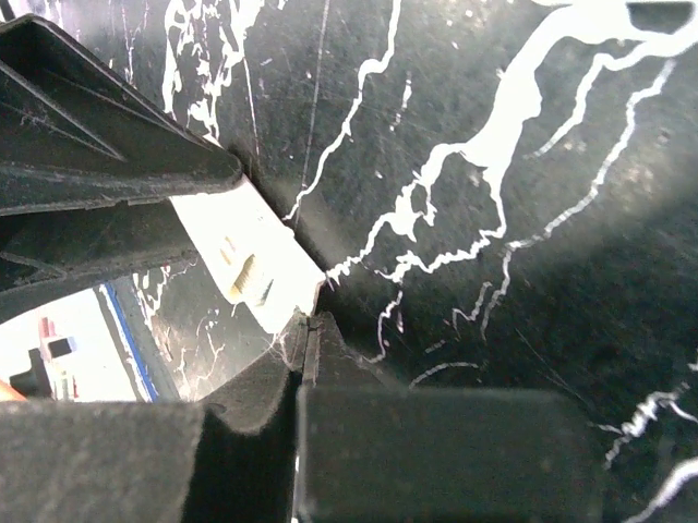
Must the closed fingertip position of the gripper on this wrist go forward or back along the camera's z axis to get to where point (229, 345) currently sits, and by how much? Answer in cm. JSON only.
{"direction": "forward", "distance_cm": 7.2}

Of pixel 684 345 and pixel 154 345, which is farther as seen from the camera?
pixel 154 345

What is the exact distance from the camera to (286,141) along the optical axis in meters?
0.147

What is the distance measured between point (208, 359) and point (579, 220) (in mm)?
208

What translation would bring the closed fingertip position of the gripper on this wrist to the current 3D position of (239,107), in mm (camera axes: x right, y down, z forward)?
(-26, -72, 14)

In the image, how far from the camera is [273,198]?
0.526ft

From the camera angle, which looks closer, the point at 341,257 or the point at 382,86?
the point at 382,86

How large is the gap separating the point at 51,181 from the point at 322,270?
0.262 feet

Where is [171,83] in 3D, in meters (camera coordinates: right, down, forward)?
(-0.076, -0.076, 0.200)

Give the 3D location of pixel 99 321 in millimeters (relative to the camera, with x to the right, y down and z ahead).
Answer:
(-247, 60, 458)

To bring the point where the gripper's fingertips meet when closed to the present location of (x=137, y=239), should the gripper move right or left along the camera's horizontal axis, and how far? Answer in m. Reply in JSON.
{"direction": "left", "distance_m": 0.066}

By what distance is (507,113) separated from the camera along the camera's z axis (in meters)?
0.090

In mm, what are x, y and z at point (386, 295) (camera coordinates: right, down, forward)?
(10, 9, 128)

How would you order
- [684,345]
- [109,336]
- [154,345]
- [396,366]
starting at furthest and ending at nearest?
[109,336] → [154,345] → [396,366] → [684,345]

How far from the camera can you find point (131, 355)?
382mm

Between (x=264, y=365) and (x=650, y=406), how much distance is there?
2.83 inches

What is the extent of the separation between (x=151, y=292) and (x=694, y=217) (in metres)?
0.289

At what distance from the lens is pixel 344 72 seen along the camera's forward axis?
0.120 metres

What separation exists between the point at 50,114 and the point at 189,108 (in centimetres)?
6.5

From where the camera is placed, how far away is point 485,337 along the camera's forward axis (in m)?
0.106

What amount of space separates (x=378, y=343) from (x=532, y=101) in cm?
7.6

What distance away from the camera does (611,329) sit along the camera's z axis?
8.5 cm

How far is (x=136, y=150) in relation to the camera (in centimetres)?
14.4

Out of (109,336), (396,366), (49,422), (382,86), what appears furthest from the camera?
(109,336)

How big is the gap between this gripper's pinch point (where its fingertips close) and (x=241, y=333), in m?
0.070

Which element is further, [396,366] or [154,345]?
[154,345]

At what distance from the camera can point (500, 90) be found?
0.090 meters
